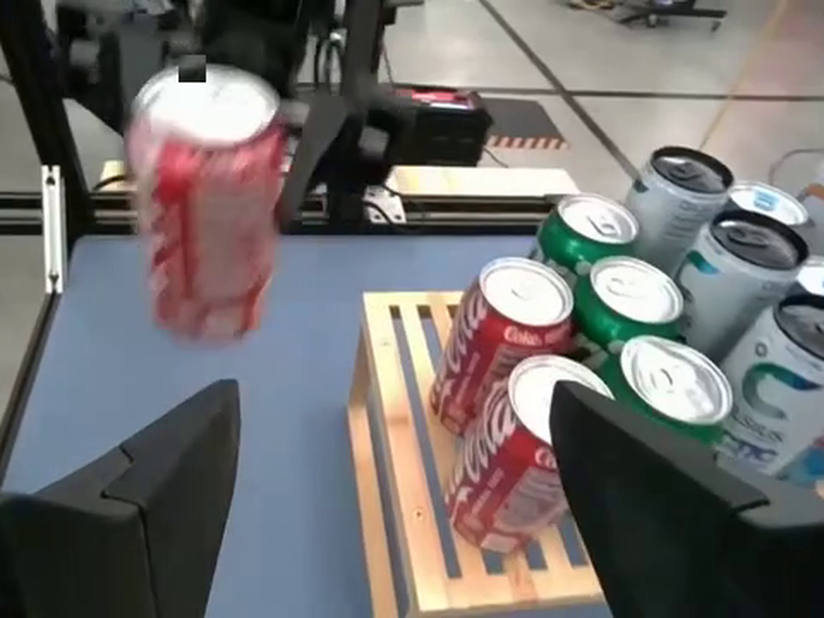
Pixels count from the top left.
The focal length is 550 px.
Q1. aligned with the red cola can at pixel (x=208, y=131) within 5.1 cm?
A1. No.

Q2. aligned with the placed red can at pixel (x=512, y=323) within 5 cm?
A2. No.

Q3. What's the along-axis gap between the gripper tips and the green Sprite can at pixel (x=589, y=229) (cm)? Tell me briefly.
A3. The green Sprite can at pixel (x=589, y=229) is 27.1 cm ahead.

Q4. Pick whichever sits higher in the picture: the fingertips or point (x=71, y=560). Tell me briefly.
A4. The fingertips are higher in the picture.

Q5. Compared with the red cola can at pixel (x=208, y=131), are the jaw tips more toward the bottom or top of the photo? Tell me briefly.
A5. The jaw tips are nearer the bottom of the photo than the red cola can at pixel (x=208, y=131).

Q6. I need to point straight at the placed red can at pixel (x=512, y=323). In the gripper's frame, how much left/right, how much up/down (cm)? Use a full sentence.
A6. It's 7.9 cm right and 5.9 cm down in the gripper's frame.

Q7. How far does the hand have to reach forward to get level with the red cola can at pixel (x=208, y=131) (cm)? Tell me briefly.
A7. Around 12.6 cm to go.

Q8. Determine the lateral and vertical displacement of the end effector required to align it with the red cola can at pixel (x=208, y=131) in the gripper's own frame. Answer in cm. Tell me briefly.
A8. It's 6.6 cm left and 4.6 cm up.

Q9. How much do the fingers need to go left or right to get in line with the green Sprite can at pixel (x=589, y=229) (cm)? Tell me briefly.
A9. It's 14.9 cm right.

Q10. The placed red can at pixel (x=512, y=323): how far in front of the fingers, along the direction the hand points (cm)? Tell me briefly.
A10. 19.2 cm along the approach axis.

